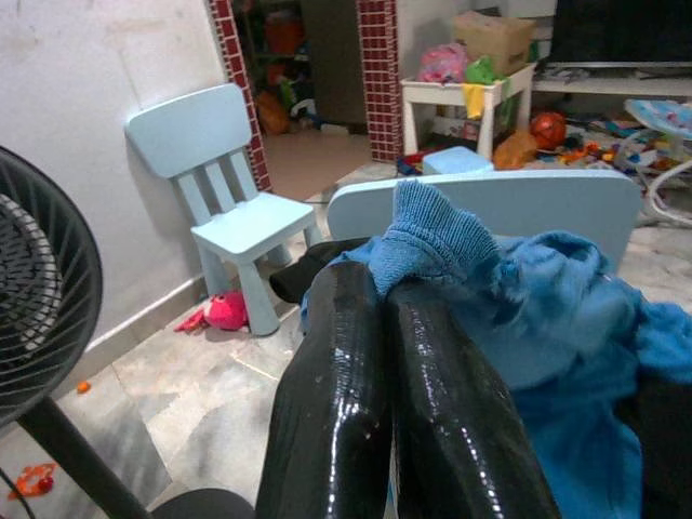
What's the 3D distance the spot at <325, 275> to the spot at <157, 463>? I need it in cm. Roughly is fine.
~112cm
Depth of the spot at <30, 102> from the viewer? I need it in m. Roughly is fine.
~1.02m
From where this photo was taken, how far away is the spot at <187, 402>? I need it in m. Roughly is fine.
~1.14m
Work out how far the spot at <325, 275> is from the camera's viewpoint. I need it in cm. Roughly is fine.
~9cm
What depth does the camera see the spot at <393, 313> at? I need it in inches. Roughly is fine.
~3in
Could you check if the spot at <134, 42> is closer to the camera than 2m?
Yes
